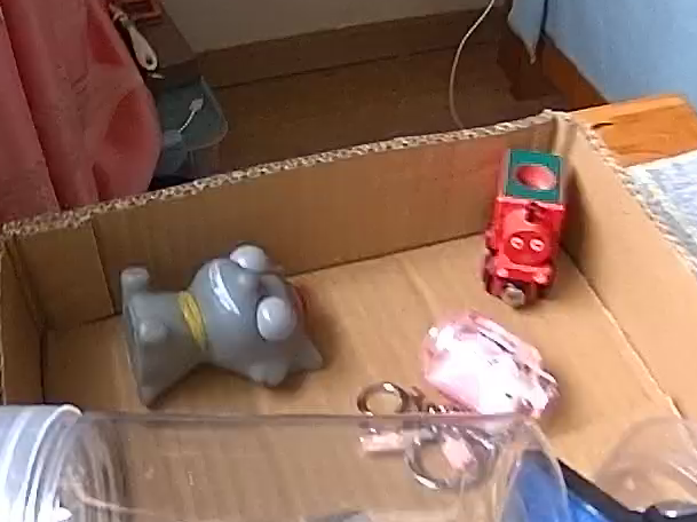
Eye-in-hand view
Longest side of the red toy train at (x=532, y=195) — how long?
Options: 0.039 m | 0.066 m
0.066 m

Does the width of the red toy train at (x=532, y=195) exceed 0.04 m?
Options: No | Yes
No

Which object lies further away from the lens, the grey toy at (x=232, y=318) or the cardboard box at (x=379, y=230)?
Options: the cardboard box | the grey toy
the cardboard box

